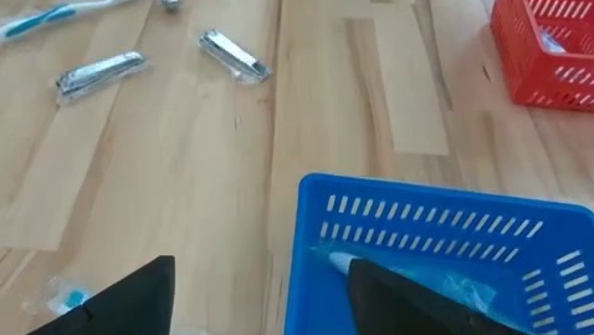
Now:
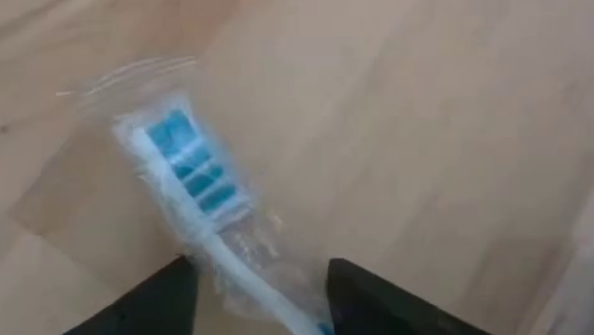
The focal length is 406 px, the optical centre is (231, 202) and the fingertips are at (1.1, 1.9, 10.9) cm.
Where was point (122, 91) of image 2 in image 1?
[47, 293]
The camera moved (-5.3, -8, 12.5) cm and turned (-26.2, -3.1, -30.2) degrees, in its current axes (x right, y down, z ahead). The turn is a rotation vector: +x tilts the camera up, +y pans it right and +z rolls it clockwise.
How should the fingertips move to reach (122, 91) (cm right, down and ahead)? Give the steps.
Same point in image 1: (47, 293)
Lens distortion: small
With the camera's turn undone = (47, 293) rotated by (26.2, 3.1, 30.2) degrees = (91, 8)
Parallax in y = 8 - 91 = -83 px
Pixels from centre = 8 - 202 = -194 px
Depth = (focal length * move down - pixels from centre * move ahead) / parallax = (406 * (-8) - (-194) * 12.5) / (-83) = (-3248 - (-2425)) / (-83) = -823 / (-83) = 9.9 cm
Right of the camera = (x - centre x) * depth / focal length = (122 - 231) * 9.9 / 406 = -2.7 cm
Down from the camera = (y - centre y) * depth / focal length = (91 - 202) * 9.9 / 406 = -2.7 cm
Offset = (right, down, depth) - fingertips = (-2.7, -2.7, 9.9) - (1.1, 1.9, 10.9) = (-3.8, -4.6, -1.0) cm
Between the fingers? no
